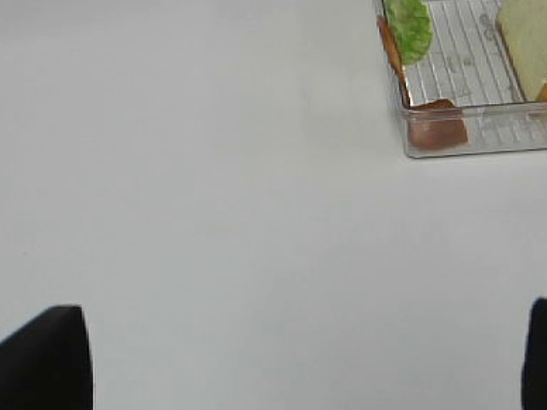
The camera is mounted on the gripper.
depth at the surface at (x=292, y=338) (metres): 0.392
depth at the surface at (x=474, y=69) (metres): 0.514
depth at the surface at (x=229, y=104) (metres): 0.510
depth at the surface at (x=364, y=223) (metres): 0.436
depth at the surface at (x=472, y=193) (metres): 0.445
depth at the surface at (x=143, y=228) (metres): 0.447
